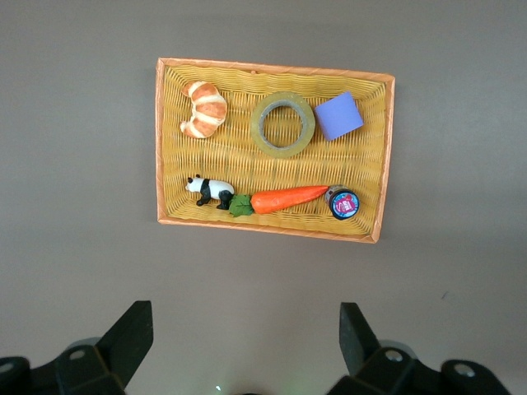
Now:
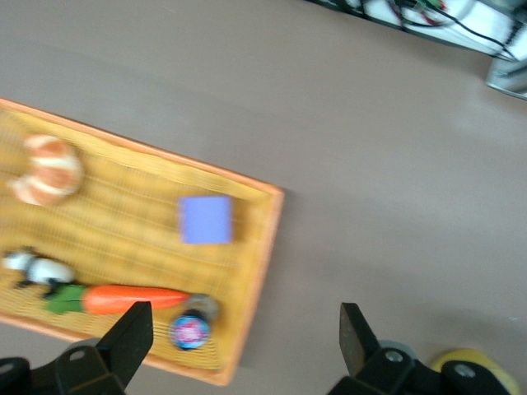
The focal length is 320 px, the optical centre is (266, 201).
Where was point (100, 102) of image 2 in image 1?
[227, 49]
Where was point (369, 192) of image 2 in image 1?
[459, 69]
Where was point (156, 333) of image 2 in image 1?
[309, 219]
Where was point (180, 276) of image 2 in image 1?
[316, 174]
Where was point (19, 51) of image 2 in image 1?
[160, 25]
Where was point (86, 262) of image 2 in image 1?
[241, 178]
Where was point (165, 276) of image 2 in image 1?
[304, 176]
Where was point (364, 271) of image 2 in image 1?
[467, 138]
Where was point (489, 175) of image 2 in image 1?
out of view
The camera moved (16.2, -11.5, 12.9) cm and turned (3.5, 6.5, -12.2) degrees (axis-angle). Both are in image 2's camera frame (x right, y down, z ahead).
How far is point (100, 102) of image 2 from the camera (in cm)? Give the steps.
Same point in image 1: (227, 49)
Lens distortion: small
Corrected for the turn = (227, 49) rotated by (-3.5, -6.5, 12.2) degrees = (222, 62)
Shift in x = 222 - 100 = 122 px
Pixels from centre = 222 - 266 = -44 px
Depth = (focal length * move right - pixels from centre * move ahead) / shift = (320 * 16.2 - (-44) * 12.9) / 122 = (5184 - (-567.6)) / 122 = 5751.6 / 122 = 47.1 cm
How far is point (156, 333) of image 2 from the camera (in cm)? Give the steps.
Same point in image 1: (309, 219)
Lens distortion: small
Corrected for the turn = (309, 219) rotated by (-3.5, -6.5, 12.2) degrees = (266, 243)
Shift in x = 266 - 156 = 110 px
Pixels from centre = 266 - 266 = 0 px
Depth = (focal length * move right - pixels from centre * move ahead) / shift = (320 * 16.2 - 0 * 12.9) / 110 = (5184 - 0) / 110 = 5184 / 110 = 47.1 cm
